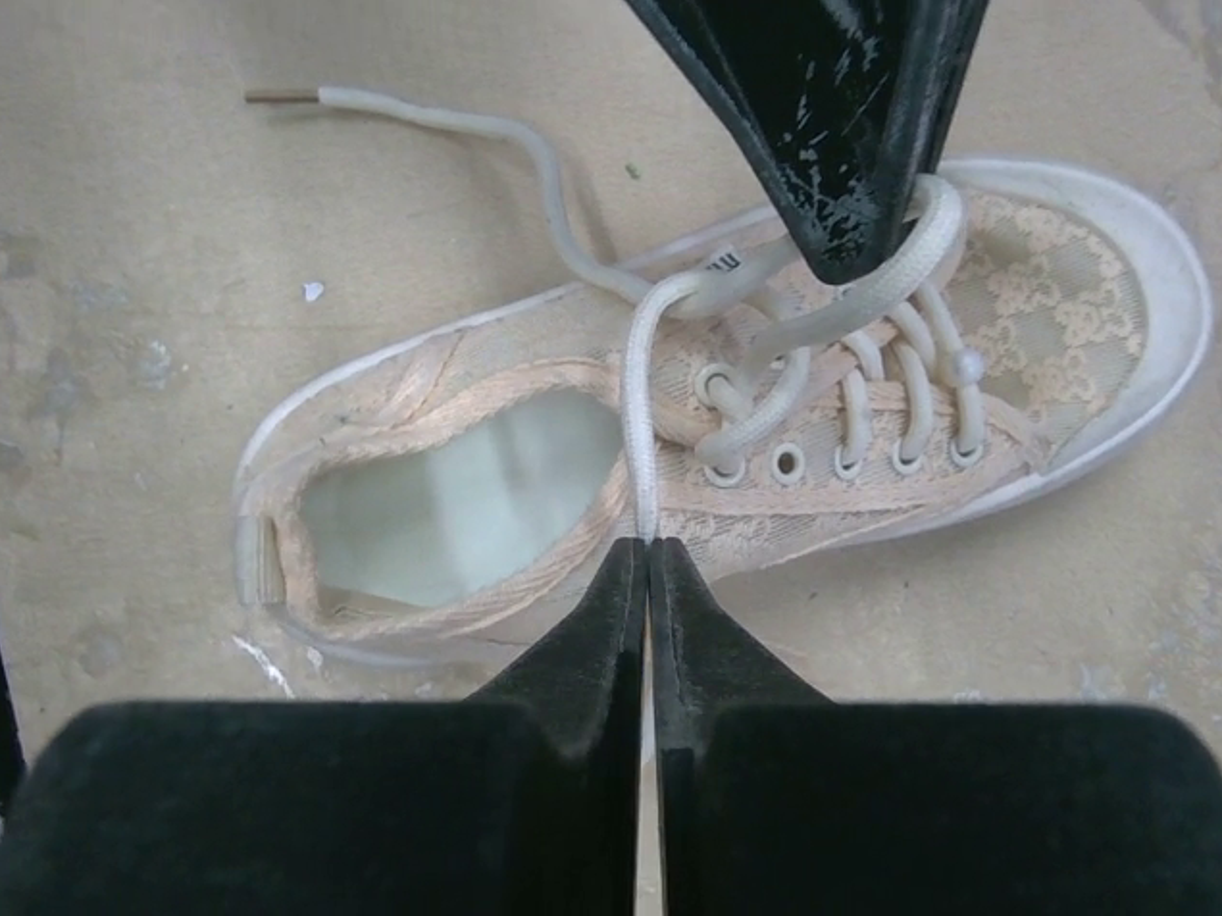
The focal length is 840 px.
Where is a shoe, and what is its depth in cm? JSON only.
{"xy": [433, 497], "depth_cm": 18.4}
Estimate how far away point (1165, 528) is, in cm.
25.4
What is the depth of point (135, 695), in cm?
21.5
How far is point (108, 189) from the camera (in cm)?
22.2
